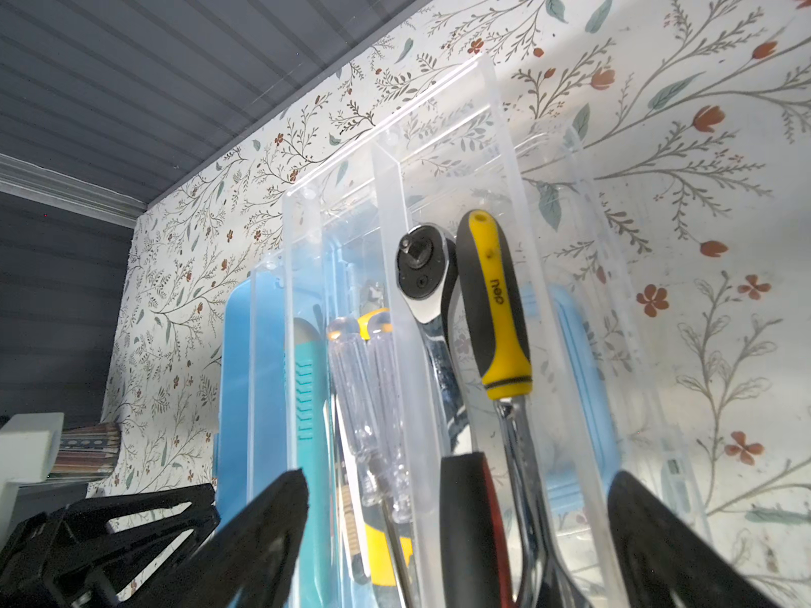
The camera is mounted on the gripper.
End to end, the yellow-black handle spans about 63 mm.
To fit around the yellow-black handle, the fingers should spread 19 mm.
